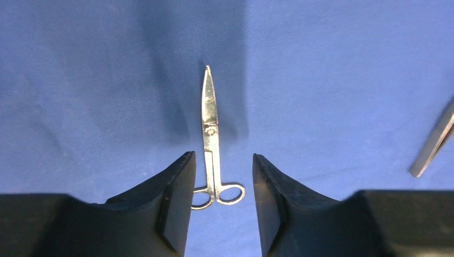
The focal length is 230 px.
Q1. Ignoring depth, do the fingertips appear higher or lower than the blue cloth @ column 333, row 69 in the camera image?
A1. In the camera image, the fingertips appear lower than the blue cloth @ column 333, row 69.

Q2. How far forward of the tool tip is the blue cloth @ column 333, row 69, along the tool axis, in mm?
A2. 40 mm.

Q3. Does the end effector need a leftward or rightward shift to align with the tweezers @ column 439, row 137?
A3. Should be right.

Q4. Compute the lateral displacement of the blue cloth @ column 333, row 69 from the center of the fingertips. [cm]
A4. For the blue cloth @ column 333, row 69: 6.9 cm to the right.

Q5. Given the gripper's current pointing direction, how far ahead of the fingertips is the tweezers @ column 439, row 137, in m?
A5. Estimated 0.043 m.

